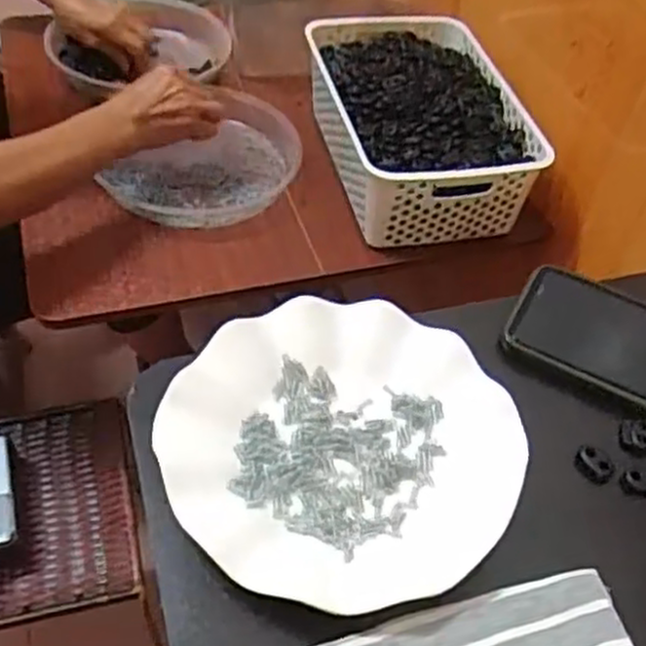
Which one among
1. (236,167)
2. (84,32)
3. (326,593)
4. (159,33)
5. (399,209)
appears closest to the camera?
(326,593)

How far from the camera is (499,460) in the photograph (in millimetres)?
408

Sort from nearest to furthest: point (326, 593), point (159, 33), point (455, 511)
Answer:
point (326, 593) → point (455, 511) → point (159, 33)

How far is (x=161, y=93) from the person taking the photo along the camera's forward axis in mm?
822

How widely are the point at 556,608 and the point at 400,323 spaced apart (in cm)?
18.1

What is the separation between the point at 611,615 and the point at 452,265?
0.53 metres

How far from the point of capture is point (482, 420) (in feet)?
1.40

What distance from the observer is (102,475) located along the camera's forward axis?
2.883ft

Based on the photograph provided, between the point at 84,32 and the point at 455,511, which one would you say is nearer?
the point at 455,511

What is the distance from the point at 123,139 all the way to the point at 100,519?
40.3cm

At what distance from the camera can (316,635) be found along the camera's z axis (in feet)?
1.15

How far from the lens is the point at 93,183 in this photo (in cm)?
81.8

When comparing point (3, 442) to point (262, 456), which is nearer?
point (262, 456)

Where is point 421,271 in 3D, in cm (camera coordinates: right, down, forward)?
(11.0, -5.7, 84.8)

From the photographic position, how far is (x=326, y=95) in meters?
0.90

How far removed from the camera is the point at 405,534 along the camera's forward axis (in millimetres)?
387

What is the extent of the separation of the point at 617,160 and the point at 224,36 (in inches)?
23.67

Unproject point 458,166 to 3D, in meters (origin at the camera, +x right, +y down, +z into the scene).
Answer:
(0.142, -0.164, 0.800)

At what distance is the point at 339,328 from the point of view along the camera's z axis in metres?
0.46

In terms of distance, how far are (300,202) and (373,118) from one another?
0.402 ft

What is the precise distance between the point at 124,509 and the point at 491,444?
0.54 m

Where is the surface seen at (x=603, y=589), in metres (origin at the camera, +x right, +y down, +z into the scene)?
(0.139, 0.132, 0.373)

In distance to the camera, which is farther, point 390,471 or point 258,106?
point 258,106
